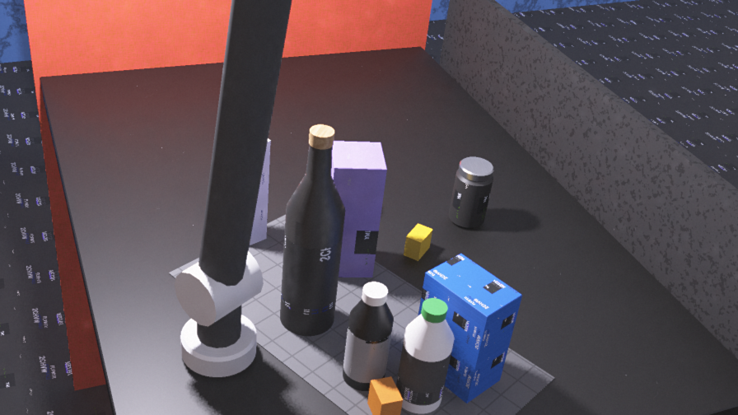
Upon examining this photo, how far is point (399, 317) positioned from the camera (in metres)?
1.234

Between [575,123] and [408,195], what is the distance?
37.0cm

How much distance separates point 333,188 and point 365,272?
0.246 meters

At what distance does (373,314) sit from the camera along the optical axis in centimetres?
105.0

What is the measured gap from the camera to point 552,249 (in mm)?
1410

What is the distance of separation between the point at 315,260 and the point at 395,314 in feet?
0.616

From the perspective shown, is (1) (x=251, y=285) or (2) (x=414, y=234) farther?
(2) (x=414, y=234)

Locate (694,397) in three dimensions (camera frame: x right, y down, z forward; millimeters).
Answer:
(438, 255, 1165)

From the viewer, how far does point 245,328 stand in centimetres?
113.5

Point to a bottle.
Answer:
(425,358)

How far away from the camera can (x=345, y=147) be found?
1.227 metres

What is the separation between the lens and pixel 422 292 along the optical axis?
3.612 feet

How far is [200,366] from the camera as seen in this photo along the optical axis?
109.5cm

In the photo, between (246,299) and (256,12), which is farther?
(246,299)

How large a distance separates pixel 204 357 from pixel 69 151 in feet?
1.957

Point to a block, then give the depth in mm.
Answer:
[418,242], 1332 mm

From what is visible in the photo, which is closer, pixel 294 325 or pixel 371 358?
pixel 371 358

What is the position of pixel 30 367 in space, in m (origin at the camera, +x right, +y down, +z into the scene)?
(-0.883, 0.418, 2.259)

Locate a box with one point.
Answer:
(360, 202)

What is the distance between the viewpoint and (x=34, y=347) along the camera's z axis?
2.318 m
